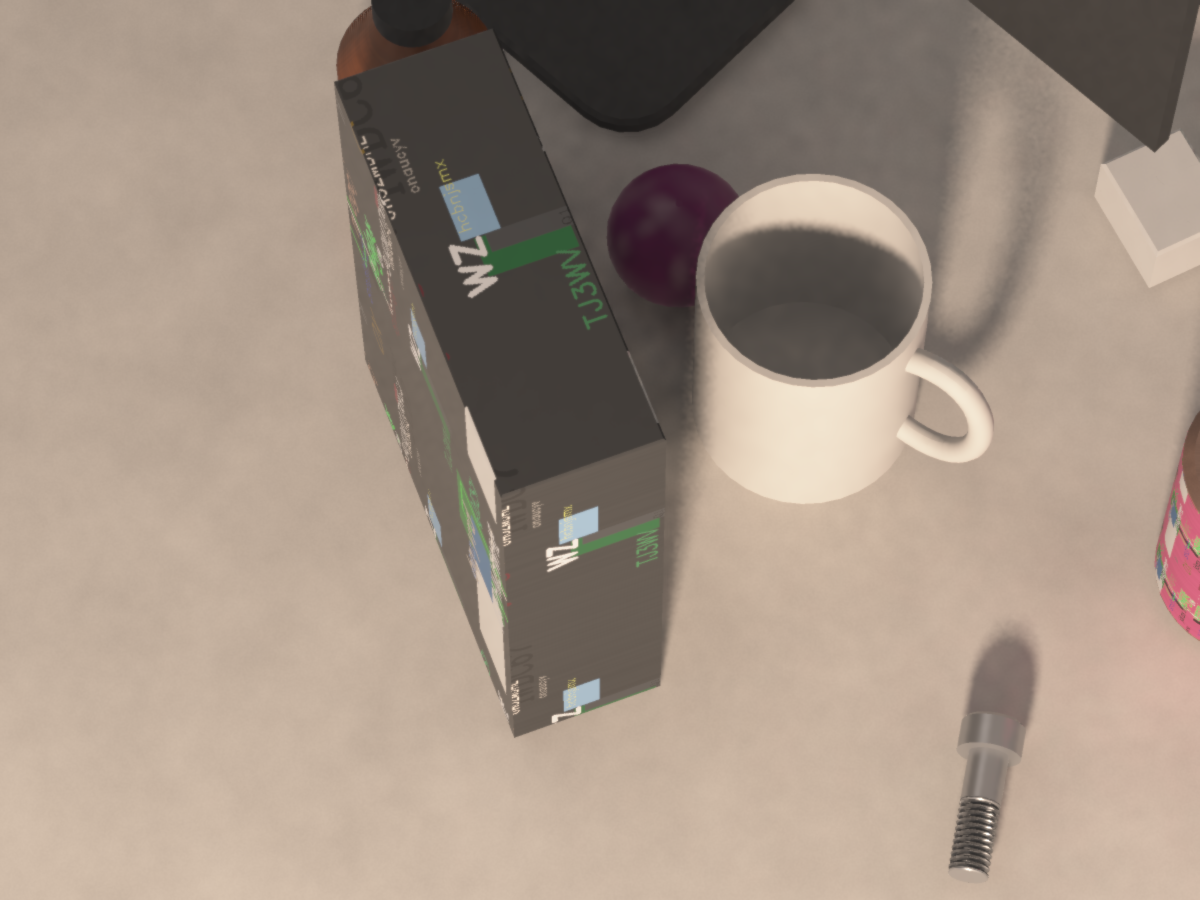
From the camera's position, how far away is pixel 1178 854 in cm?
186.2

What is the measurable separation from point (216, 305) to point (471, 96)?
264mm

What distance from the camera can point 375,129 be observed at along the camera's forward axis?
1.717 m

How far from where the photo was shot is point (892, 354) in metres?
1.822

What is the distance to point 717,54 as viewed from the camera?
1.987m

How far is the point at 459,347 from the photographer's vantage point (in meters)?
1.684

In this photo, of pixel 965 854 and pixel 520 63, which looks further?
pixel 520 63

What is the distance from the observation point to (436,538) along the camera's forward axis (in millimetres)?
1910

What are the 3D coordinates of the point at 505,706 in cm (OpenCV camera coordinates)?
(-3.6, 9.8, 187.3)

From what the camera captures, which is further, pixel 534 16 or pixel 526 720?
pixel 534 16

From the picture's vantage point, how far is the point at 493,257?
5.568 ft

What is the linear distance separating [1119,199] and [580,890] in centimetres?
35.0

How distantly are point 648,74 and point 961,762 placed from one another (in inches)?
12.38

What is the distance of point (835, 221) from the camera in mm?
1879

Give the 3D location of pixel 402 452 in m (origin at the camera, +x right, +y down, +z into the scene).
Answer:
(-0.077, 0.001, 1.925)

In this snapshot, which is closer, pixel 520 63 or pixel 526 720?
pixel 526 720

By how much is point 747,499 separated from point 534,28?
0.722 feet
